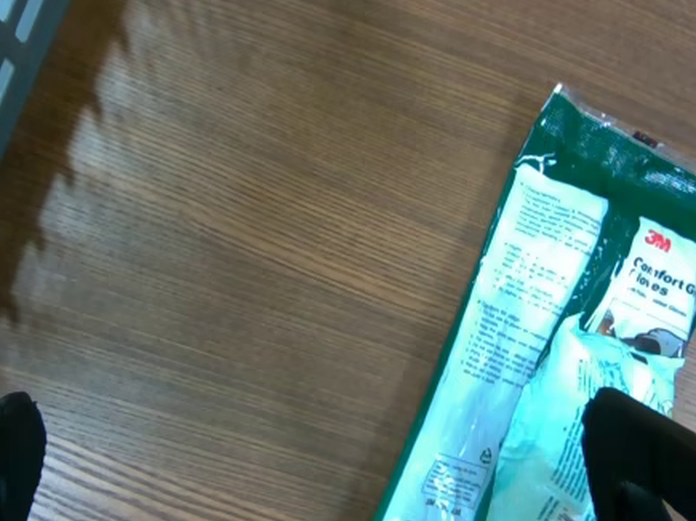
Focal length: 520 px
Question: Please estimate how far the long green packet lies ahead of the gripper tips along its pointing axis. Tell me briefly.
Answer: Estimated 190 millimetres.

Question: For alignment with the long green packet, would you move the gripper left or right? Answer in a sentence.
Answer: The answer is right.

